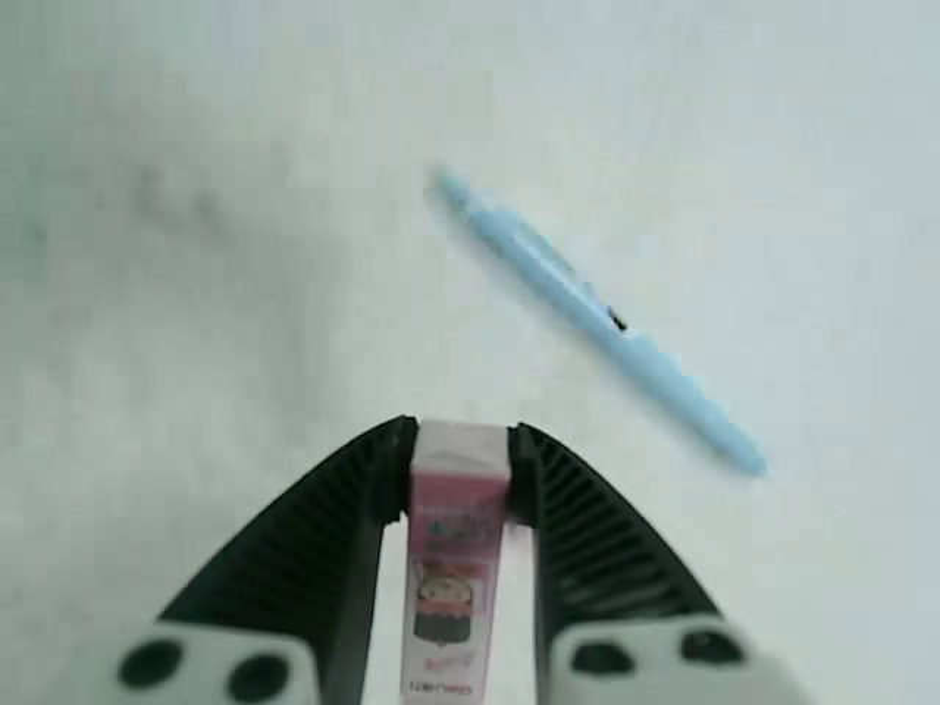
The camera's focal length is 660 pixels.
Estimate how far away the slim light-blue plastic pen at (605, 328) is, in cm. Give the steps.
Physical size ≈ 15.4 cm
Edge pixels: (437, 169), (760, 475)
Apparent size = sqrt((760 - 437)^2 + (475 - 169)^2) = 445 px
Distance from the camera = focal length * physical size / apparent size = 660 * 15.4 / 445 = 22.8 cm
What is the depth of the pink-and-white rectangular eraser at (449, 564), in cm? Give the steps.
Physical size ≈ 1.7 cm
Edge pixels: (407, 562), (498, 567)
Apparent size = sqrt((498 - 407)^2 + (567 - 562)^2) = 91 px
Distance from the camera = focal length * physical size / apparent size = 660 * 1.7 / 91 = 12.3 cm
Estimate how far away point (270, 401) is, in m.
0.205
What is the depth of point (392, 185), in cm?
21.0
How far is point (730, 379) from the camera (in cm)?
23.4
